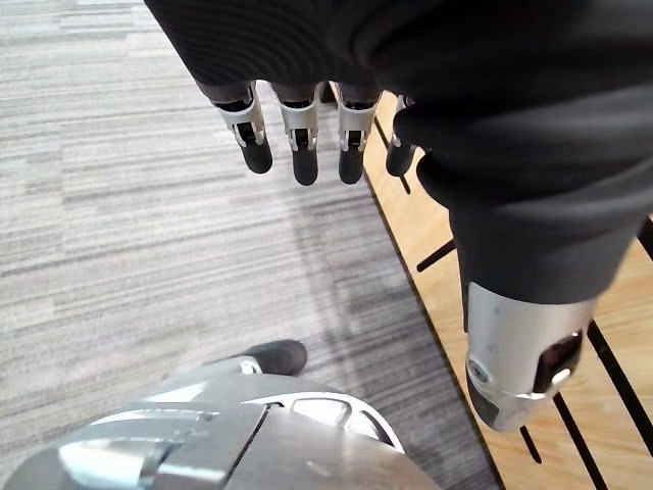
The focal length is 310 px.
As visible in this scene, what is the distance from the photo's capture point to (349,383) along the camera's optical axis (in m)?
0.595

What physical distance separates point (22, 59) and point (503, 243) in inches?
44.09

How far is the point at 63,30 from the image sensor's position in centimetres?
77.8

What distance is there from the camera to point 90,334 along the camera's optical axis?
1.777 feet

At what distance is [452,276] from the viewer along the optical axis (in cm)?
49.5

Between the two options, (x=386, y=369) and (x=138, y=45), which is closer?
(x=386, y=369)

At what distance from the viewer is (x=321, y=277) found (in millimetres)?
664

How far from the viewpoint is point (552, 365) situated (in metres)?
0.084

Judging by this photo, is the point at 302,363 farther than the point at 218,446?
Yes

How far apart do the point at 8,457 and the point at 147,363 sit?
224 millimetres

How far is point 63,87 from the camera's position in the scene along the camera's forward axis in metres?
0.717

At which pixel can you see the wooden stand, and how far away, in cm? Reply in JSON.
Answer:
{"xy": [414, 227], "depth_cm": 56.2}

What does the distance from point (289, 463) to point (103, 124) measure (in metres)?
0.847

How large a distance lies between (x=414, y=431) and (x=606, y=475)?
0.980 feet

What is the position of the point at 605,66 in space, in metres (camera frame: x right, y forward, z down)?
(0.037, 0.042, -0.026)

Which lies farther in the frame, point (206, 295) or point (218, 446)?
point (206, 295)

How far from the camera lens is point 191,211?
0.664 m

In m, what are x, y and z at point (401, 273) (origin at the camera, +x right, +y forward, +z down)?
(0.150, 0.703, 0.043)
